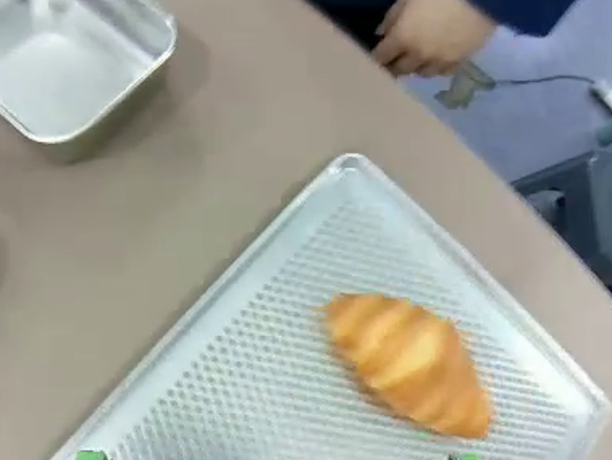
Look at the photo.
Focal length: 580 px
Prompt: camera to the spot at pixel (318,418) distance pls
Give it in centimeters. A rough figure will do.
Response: approximately 38 centimeters

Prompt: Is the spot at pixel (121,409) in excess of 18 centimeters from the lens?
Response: yes

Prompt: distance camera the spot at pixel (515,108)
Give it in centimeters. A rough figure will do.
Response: approximately 164 centimeters

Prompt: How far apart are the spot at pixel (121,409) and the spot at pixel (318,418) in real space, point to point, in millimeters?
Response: approximately 134 millimeters

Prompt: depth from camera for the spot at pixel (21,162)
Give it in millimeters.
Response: approximately 386 millimeters

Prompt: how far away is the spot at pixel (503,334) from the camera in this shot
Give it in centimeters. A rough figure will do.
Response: approximately 43 centimeters

